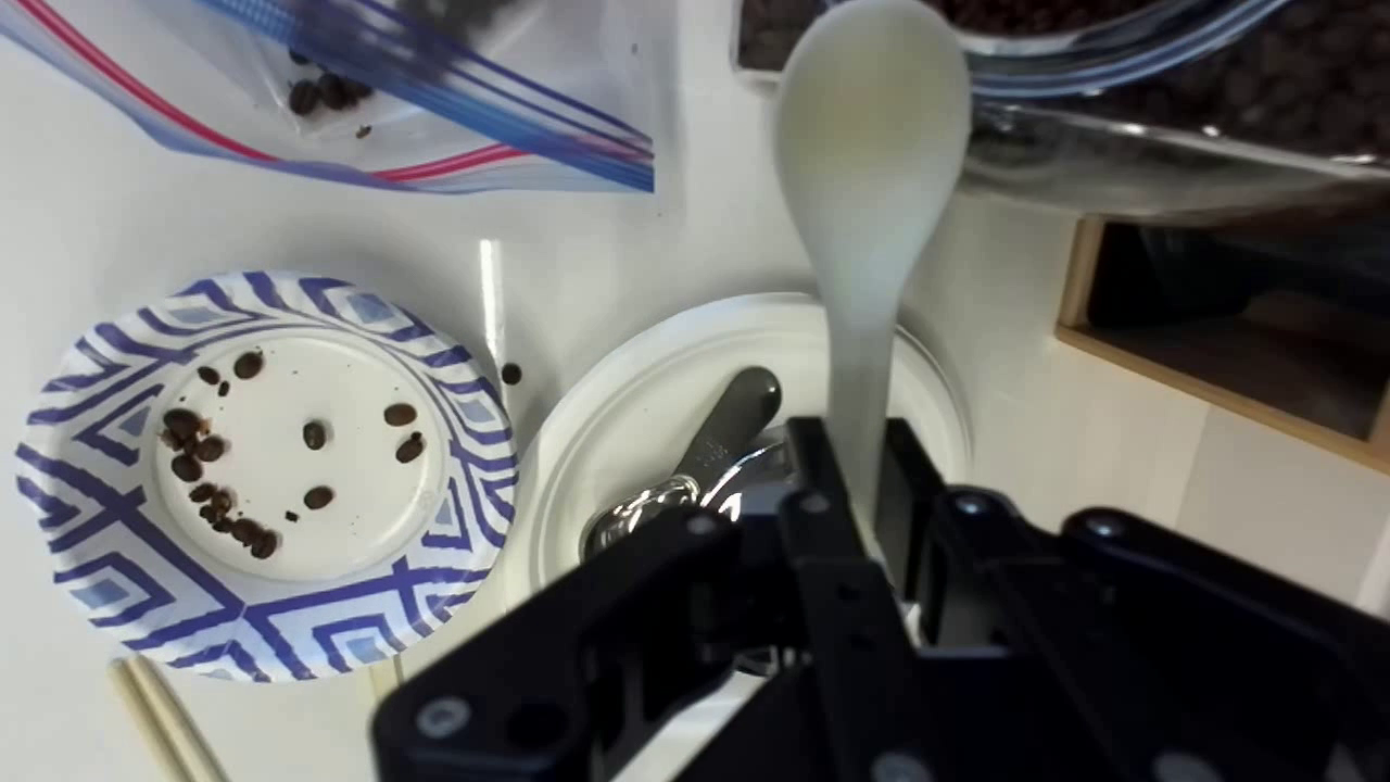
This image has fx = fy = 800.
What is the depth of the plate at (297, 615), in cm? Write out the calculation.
Actual size ≈ 14.6 cm
Edges: (195, 283), (348, 670)
Apparent size = √((348 - 195)² + (670 - 283)²) = 416 px
Distance from the camera = focal length · actual size / apparent size = 800 · 14.6 / 416 = 28.1 cm
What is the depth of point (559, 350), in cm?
31.6
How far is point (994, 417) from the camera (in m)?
0.41
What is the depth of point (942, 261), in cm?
36.1
